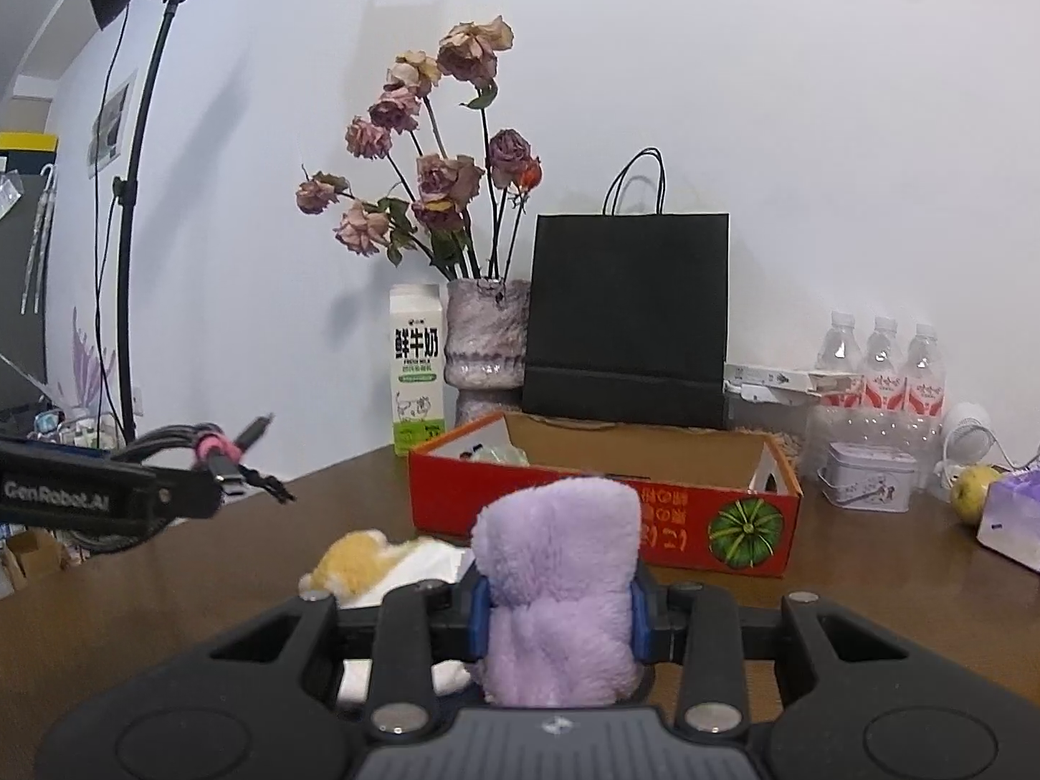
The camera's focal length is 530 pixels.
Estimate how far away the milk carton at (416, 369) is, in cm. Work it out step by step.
Real size ≈ 7.1 cm
Edges: (391, 369), (443, 369)
Apparent size = 443 − 391 = 52 px
Distance = focal length × real size ÷ apparent size = 530 × 7.1 ÷ 52 = 72.4 cm
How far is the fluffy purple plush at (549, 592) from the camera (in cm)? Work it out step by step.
Real size ≈ 3.0 cm
Edges: (492, 592), (629, 592)
Apparent size = 629 − 492 = 137 px
Distance = focal length × real size ÷ apparent size = 530 × 3.0 ÷ 137 = 11.6 cm
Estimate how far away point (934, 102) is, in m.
0.510
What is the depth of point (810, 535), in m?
0.479
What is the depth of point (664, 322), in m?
0.615
